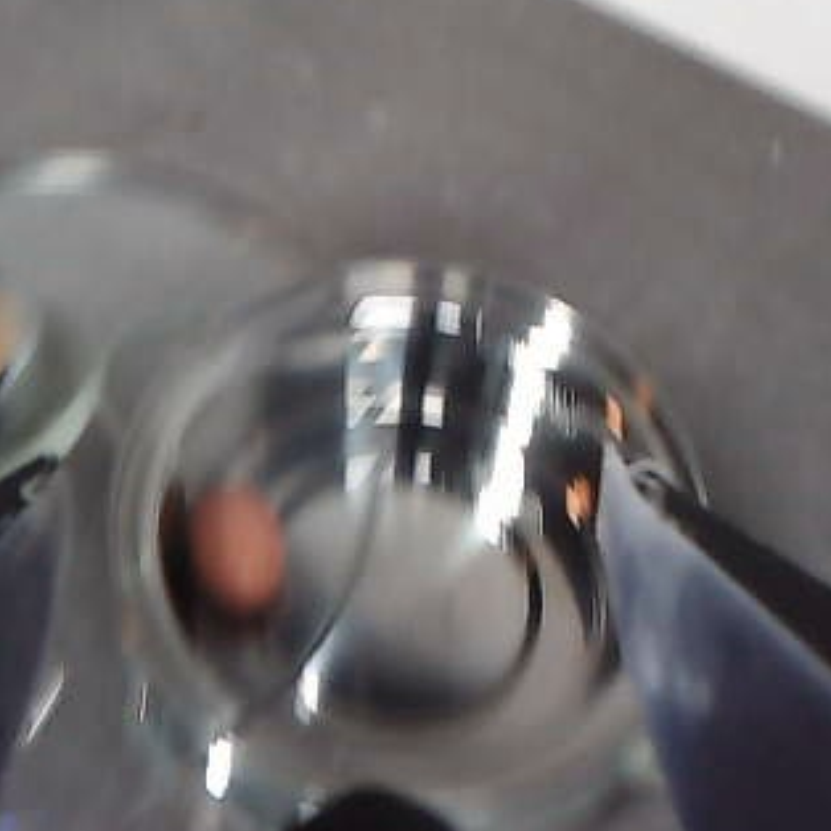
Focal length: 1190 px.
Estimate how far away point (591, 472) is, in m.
0.52
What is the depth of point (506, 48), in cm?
81.9
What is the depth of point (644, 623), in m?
0.12
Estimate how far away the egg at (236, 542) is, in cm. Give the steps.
Physical size ≈ 5.4 cm
Endpoints: (236, 485), (236, 617)
Size in pixels = 617 - 485 = 132 px
Distance = focal length * physical size / size in pixels = 1190 * 5.4 / 132 = 48.7 cm
